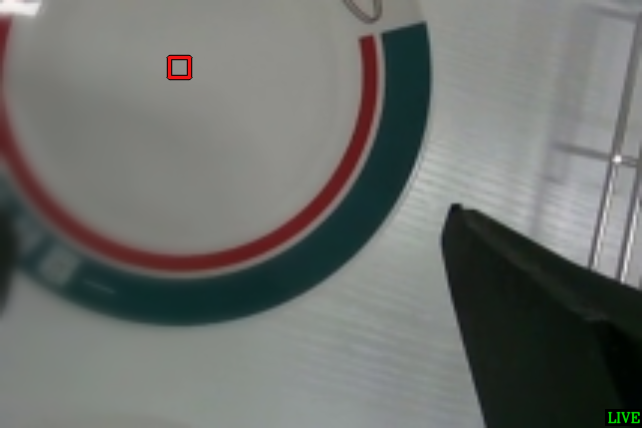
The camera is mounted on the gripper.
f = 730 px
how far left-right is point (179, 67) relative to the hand Left: 1 in.
